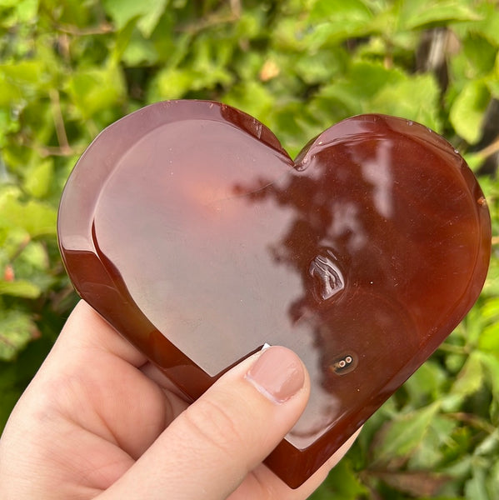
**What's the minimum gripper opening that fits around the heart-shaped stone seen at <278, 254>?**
11.2cm

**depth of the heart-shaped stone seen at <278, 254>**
23.1cm

